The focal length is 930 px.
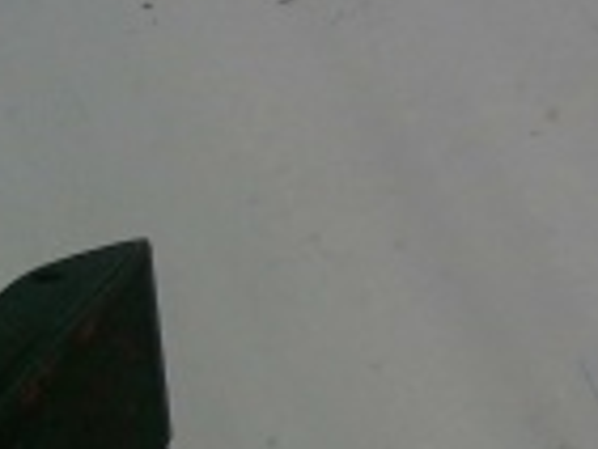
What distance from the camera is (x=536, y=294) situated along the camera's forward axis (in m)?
0.250

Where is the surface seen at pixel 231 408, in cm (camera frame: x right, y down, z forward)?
(-1.7, 5.1, 26.1)

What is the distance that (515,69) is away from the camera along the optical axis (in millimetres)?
262

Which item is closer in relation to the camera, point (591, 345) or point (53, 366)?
point (53, 366)

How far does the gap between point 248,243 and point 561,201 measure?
9.0 cm

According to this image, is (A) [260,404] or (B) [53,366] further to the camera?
(A) [260,404]

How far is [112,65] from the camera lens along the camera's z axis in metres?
0.285

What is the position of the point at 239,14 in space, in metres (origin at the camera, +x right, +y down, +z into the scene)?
(-0.016, -0.062, 0.280)

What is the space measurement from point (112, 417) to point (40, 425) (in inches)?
0.49

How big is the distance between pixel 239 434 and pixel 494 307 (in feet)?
0.256

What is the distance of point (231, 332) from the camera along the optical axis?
26.5 cm

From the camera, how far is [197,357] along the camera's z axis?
0.265 meters

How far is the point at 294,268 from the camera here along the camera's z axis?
0.264 meters

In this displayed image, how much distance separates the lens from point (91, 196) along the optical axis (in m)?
0.279

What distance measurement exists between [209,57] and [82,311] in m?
0.204

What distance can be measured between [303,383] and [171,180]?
7.0 centimetres

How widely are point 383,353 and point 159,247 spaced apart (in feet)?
0.232

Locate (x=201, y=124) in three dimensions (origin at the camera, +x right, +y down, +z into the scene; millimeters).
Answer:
(-27, -29, 277)

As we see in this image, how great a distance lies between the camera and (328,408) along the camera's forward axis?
25.6 cm

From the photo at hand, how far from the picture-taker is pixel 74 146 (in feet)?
0.927
